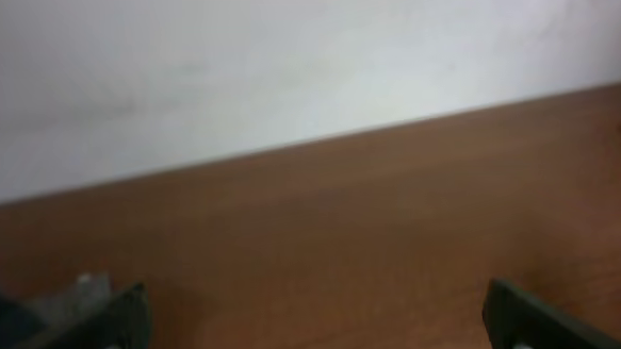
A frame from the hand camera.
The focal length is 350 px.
pixel column 477, row 166 distance to camera: 53.9 cm.
distance pixel column 437, row 276 to pixel column 395, row 232: 7.9 cm.
far object pixel column 603, row 18 vs pixel column 437, row 276: Pixel column 603, row 18.
estimated depth of pixel column 395, row 232: 44.5 cm.
pixel column 274, row 163 depth from viewpoint: 59.9 cm.
depth at pixel column 99, row 178: 61.0 cm.
pixel column 408, row 154 depth: 58.3 cm.
real distance pixel column 274, row 163 to pixel column 603, row 18: 68.8 cm.
